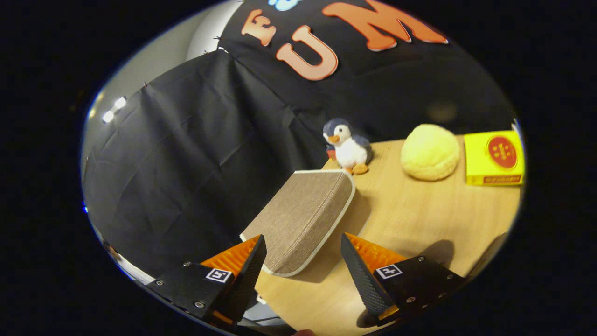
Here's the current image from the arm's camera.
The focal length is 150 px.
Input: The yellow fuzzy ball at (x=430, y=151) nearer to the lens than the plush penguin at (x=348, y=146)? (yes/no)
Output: yes
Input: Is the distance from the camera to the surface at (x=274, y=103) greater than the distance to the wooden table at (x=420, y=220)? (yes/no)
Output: yes
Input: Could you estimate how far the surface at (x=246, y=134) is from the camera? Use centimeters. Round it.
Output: I'd say 83 cm.
